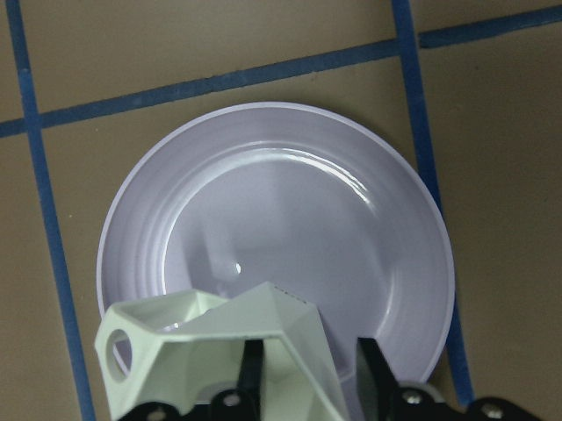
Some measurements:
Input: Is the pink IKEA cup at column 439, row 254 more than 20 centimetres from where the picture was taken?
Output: I can't find the pink IKEA cup in this picture.
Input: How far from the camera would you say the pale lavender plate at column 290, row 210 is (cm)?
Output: 23.9 centimetres
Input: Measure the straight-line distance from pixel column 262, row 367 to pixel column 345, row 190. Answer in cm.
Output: 12.3 centimetres
